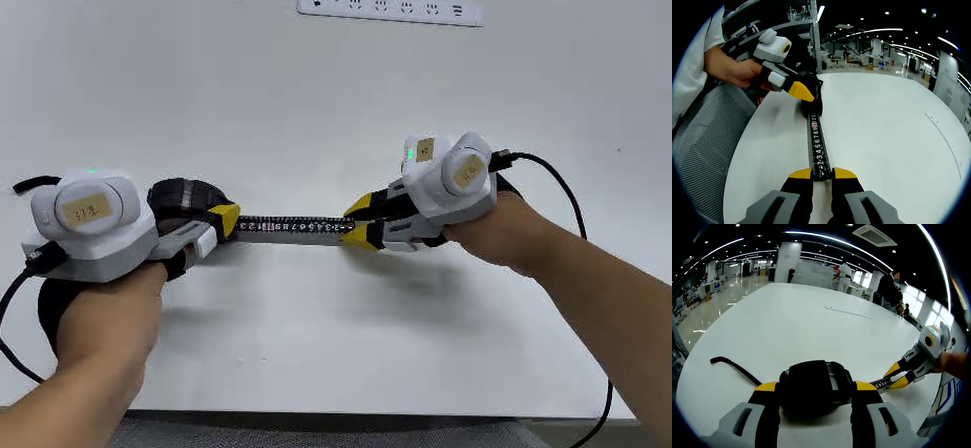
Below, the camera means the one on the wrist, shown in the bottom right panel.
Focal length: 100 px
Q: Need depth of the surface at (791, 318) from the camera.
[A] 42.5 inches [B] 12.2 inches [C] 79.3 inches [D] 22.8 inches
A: B
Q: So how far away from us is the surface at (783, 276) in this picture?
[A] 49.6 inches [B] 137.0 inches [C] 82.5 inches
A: B
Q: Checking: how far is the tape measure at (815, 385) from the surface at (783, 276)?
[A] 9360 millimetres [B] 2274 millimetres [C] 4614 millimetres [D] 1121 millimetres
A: C
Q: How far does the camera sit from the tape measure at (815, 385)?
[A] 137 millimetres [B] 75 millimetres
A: B
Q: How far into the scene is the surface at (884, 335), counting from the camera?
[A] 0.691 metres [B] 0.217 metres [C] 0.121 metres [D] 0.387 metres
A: D
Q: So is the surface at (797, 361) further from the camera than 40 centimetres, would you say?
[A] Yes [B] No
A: B
